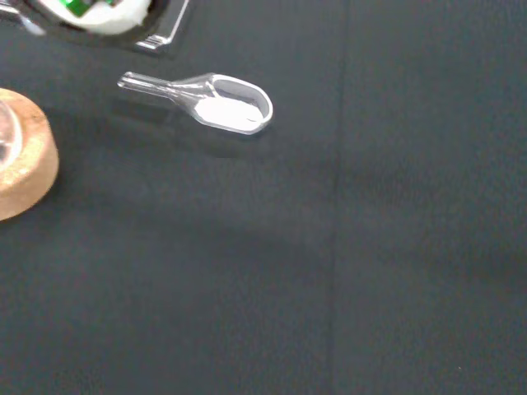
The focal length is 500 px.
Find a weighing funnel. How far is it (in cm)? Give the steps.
Position in the image: (210, 102)
Opposite edges: (121, 76), (273, 114)
Apparent span = √((273 − 121)² + (114 − 76)²) = 157 px
Actual span ≈ 11.2 cm
Distance from the camera = focal length × actual span / apparent span = 500 × 11.2 / 157 = 35.7 cm
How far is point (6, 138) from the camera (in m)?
0.285
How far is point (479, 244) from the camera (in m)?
0.346
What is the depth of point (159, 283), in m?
0.289
